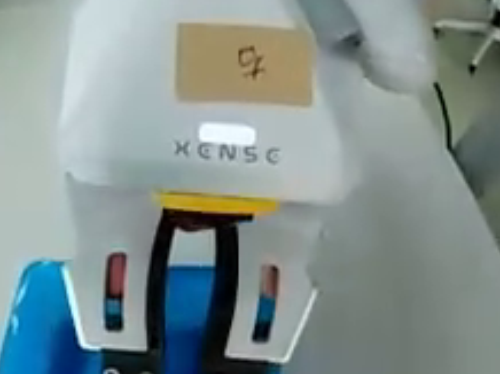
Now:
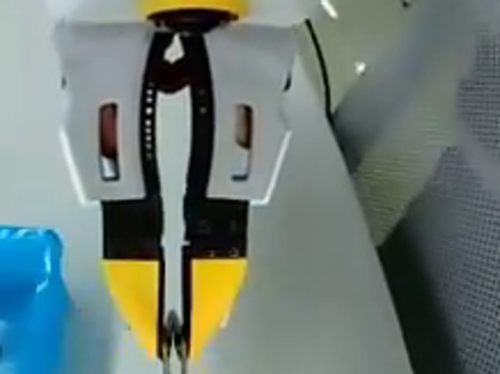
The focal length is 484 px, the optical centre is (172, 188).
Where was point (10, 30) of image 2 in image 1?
hidden
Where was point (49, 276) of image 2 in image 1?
hidden
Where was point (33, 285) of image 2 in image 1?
hidden
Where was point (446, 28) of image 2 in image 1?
out of view
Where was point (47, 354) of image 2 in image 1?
out of view
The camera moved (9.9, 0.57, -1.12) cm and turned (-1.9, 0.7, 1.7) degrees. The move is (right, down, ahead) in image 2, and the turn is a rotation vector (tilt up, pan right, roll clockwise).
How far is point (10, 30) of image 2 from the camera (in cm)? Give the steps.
In image 1: hidden, so can't triangulate
Depth ≈ 48.7 cm
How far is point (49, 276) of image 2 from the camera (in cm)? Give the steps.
In image 1: hidden, so can't triangulate
Depth ≈ 23.0 cm
